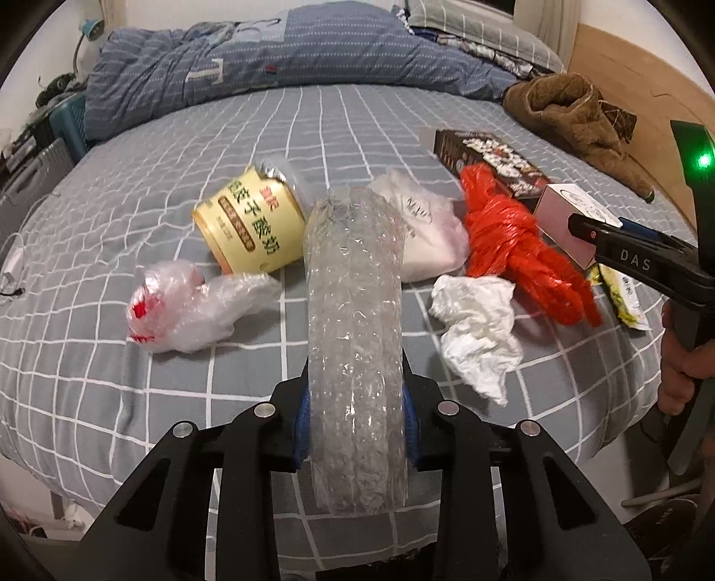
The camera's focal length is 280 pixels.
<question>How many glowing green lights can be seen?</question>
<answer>one</answer>
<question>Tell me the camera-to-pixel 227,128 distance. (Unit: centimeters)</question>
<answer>42.5 centimetres.</answer>
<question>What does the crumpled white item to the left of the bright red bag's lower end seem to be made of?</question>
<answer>tissue paper</answer>
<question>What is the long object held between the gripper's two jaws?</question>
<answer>a bubble-wrapped item</answer>
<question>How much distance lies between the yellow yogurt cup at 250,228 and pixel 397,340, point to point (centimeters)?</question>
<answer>11.1 centimetres.</answer>
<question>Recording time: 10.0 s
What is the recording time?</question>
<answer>10.0 s</answer>
